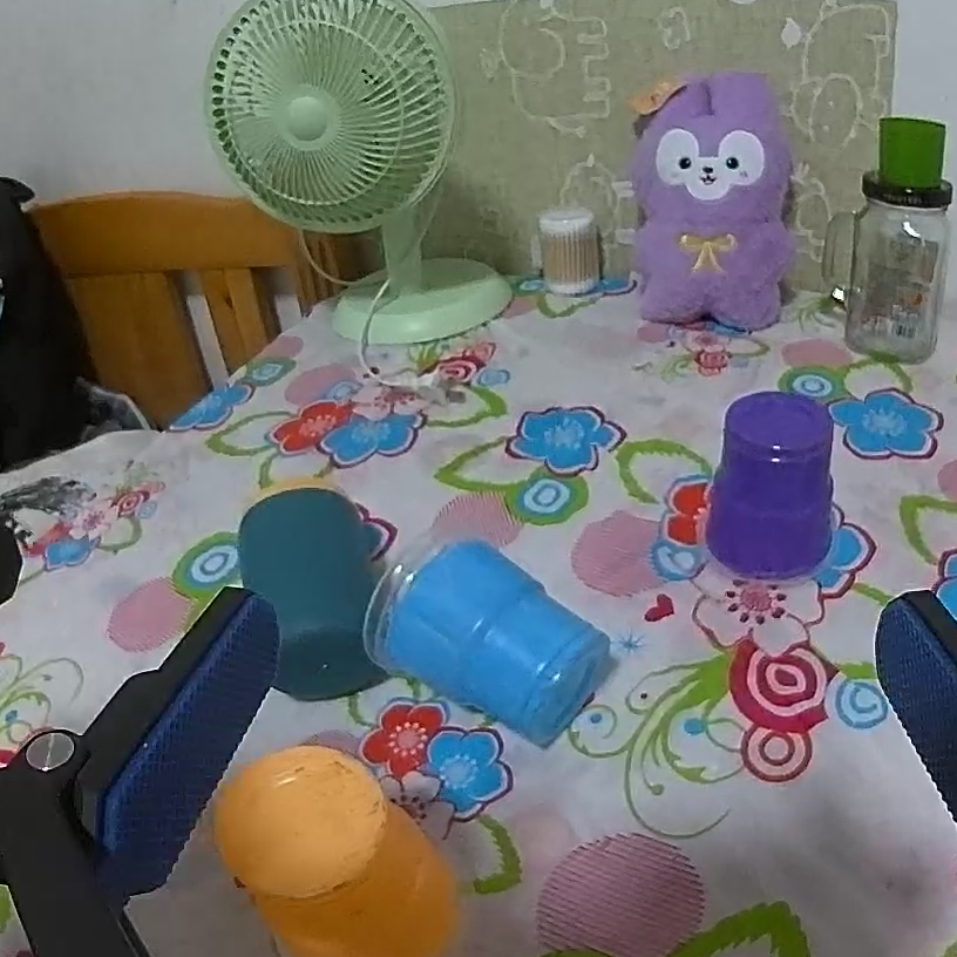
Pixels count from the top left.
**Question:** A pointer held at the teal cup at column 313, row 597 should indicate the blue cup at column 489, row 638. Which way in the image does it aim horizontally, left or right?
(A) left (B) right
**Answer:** B

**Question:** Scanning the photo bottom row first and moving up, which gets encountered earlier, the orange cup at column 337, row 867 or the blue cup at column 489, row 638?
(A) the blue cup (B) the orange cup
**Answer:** B

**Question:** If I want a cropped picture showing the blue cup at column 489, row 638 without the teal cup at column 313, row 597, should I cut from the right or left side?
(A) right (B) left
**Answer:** B

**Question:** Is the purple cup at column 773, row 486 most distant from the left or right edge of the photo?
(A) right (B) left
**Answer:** B

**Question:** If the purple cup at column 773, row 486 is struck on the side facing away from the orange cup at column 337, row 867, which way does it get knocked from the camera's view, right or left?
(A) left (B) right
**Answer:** A

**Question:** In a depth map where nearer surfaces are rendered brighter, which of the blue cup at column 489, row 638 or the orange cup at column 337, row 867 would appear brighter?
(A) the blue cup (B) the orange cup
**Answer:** B

